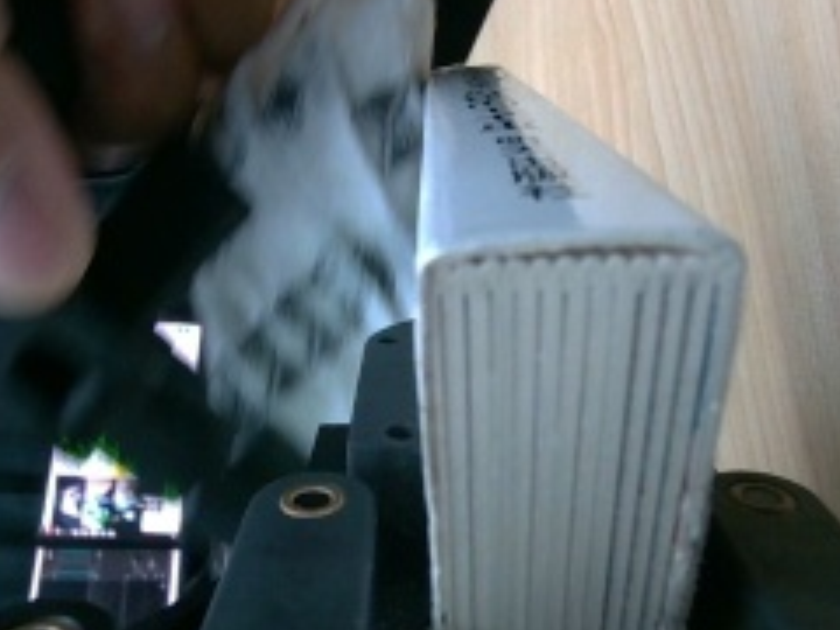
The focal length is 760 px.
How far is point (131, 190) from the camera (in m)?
0.13
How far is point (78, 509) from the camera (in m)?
1.86
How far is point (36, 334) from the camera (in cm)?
10.9
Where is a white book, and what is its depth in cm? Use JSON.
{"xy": [582, 278], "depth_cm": 5.3}
